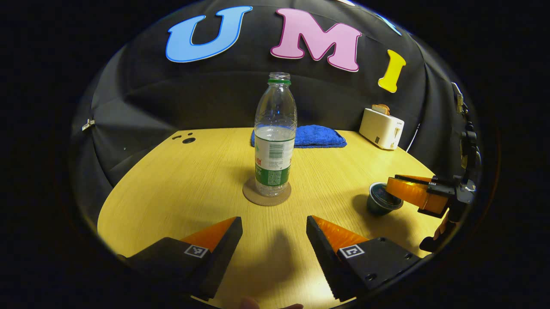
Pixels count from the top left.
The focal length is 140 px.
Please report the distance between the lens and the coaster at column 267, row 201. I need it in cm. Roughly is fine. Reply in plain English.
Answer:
The photo places the coaster at column 267, row 201 at a depth of 24 cm.
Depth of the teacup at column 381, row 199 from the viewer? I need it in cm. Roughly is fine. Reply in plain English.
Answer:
From where the picture was taken, the teacup at column 381, row 199 is about 18 cm away.
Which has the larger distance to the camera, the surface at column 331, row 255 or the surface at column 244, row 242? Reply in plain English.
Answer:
Of the two, the surface at column 331, row 255 and the surface at column 244, row 242, the farther is the surface at column 244, row 242.
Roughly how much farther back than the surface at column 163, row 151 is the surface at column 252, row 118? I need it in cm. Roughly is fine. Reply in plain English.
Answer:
The camera's distance to the surface at column 252, row 118 is greater than its distance to the surface at column 163, row 151 by 15 cm.
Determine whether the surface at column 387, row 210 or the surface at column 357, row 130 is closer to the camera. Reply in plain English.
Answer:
Between the surface at column 387, row 210 and the surface at column 357, row 130, the lens is nearest to the surface at column 387, row 210.
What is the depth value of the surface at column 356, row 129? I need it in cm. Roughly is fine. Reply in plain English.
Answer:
The estimated depth of the surface at column 356, row 129 from the camera is 59 cm.
